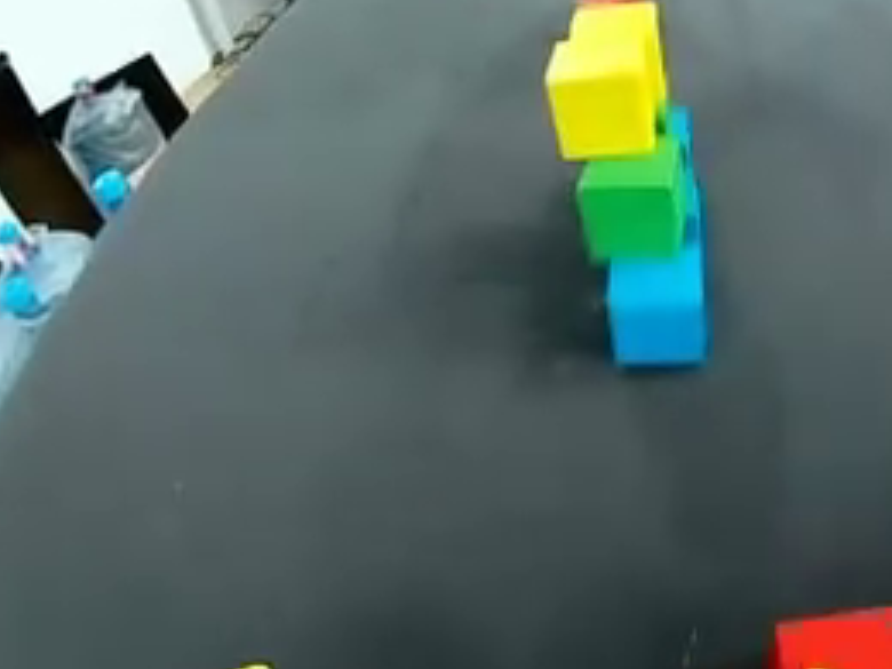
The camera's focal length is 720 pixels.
Were the two exactly the same model, which would appear tinier in this gripper's view, the blue cube at x=656, y=296 or the red cube at x=849, y=643? Return JSON.
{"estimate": "the blue cube"}
Suppose you tipped the photo onto its side so its top edge faced right. Which of the red cube at x=849, y=643 or the blue cube at x=656, y=296 would sit nearer the right edge? Return JSON.
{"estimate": "the blue cube"}
To spot the green cube at x=626, y=193 near the end of an edge-to-edge sweep of the photo, should the sweep begin at the left or right edge? Return JSON.
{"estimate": "left"}
Mirror the photo across its vertical centre line. From the red cube at x=849, y=643, which way is the blue cube at x=656, y=296 now, right or left? Return JSON.
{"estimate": "right"}
Name the side of the green cube at x=626, y=193 where the red cube at x=849, y=643 isn't, left or right. Return JSON.
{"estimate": "left"}
If a ripple spread out evenly in all directions from the camera, which object would it pass second, the red cube at x=849, y=643 or the blue cube at x=656, y=296? Return JSON.
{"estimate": "the blue cube"}
